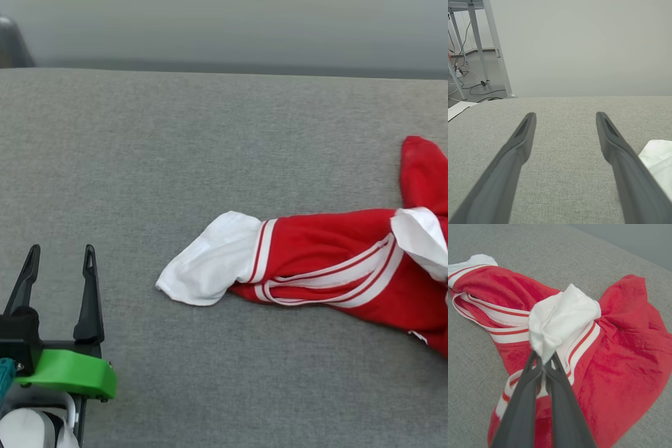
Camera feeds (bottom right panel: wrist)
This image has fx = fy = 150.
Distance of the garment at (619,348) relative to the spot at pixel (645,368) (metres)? That's roughly 0.034 m.
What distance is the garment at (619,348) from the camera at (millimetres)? About 197 mm from the camera.
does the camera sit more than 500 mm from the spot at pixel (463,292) No.
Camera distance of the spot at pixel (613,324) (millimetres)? It's roughly 204 mm from the lens.
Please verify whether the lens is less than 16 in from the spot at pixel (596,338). Yes.
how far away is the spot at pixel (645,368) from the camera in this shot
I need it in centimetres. Close to 18.4 cm.
